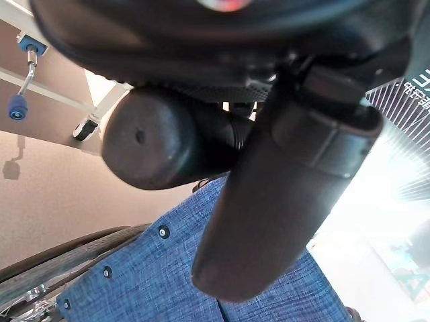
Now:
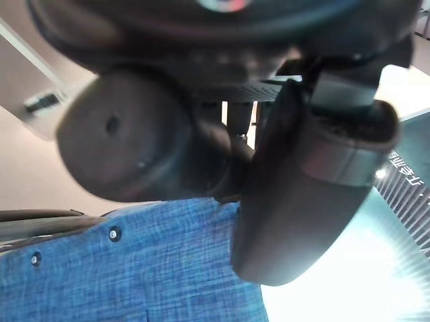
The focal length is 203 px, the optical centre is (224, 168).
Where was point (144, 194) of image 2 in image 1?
on the gripper
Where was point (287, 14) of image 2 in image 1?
on the gripper
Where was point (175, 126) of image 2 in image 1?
on the gripper
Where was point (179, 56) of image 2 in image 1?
on the gripper
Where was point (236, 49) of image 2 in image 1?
on the gripper
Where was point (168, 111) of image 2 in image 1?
on the gripper
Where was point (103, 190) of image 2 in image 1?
on the gripper
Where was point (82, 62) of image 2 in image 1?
on the gripper
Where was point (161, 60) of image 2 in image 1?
on the gripper
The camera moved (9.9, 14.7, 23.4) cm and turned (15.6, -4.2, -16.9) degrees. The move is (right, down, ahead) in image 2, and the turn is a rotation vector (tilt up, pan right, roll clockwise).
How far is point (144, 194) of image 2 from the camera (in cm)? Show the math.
Match in image 1: it moves with the camera, so can't triangulate
Estimated depth ≈ 5.3 cm
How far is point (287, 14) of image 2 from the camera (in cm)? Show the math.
Match in image 1: it moves with the camera, so can't triangulate
Estimated depth ≈ 4.2 cm
